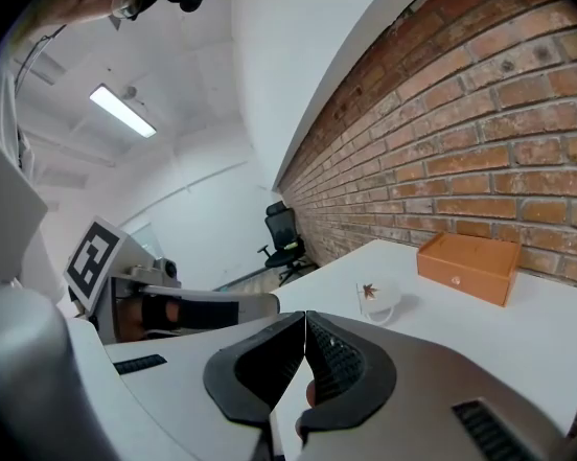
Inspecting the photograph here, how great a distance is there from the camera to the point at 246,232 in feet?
9.417

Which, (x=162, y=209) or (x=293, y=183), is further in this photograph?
(x=162, y=209)

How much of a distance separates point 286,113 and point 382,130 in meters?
0.571

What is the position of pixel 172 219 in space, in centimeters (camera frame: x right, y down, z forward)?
(-218.8, -22.9, 268.3)

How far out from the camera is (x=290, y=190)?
2.049 metres

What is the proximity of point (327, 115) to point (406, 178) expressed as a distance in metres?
0.510

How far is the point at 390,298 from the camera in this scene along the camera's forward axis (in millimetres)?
281

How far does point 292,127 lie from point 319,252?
54.43 inches

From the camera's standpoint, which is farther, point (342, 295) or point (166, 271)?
point (342, 295)

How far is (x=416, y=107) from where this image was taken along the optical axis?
0.931 ft

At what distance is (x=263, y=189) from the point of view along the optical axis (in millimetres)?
2839

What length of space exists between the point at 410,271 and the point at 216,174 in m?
3.091

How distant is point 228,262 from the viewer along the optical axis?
9.448 feet

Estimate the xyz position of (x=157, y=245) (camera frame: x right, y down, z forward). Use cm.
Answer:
(-259.7, 26.5, 268.0)

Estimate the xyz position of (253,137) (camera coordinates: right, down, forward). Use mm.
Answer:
(-561, -1445, 2270)

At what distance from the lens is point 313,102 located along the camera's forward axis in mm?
546

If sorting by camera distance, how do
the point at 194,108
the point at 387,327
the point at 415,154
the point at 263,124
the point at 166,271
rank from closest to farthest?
1. the point at 166,271
2. the point at 387,327
3. the point at 415,154
4. the point at 263,124
5. the point at 194,108

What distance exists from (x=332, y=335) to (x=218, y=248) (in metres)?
3.072

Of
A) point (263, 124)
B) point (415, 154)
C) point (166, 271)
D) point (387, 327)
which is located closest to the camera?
point (166, 271)

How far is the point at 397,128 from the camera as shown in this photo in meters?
0.374

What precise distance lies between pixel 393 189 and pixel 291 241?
184.4cm

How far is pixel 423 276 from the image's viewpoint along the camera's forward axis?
32.7 cm
